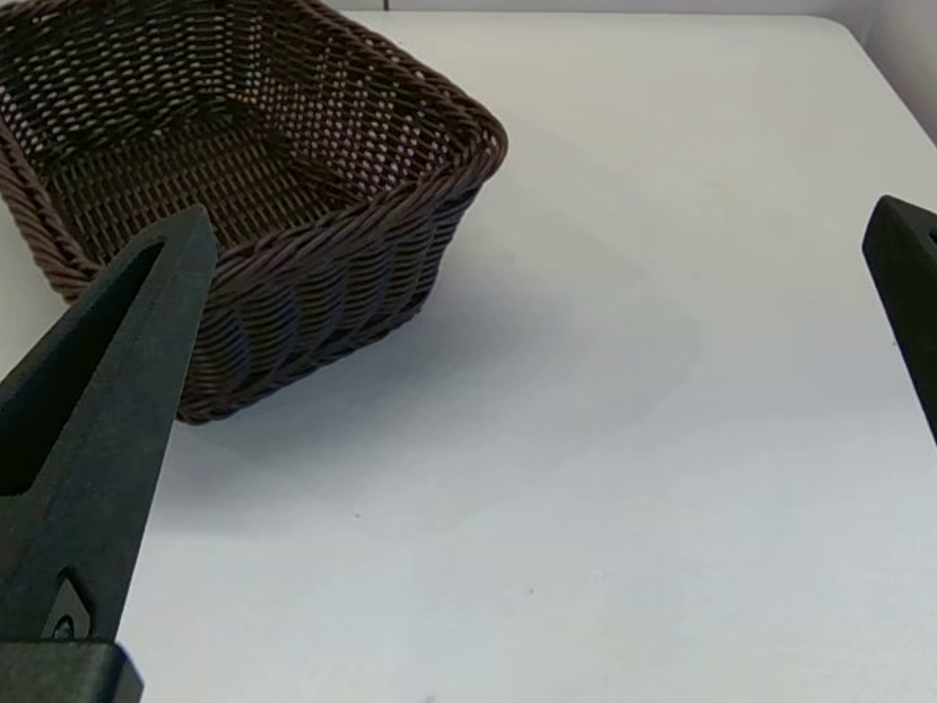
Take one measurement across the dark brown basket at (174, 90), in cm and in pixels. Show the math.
Physical size ~ 20.2 cm
Opposite edges: (32, 250), (403, 53)
Size in the image = sqrt((403 - 32)**2 + (250 - 53)**2) = 420 px
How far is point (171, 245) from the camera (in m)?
0.11
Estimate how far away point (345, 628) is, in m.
0.31
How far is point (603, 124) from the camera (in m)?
0.57
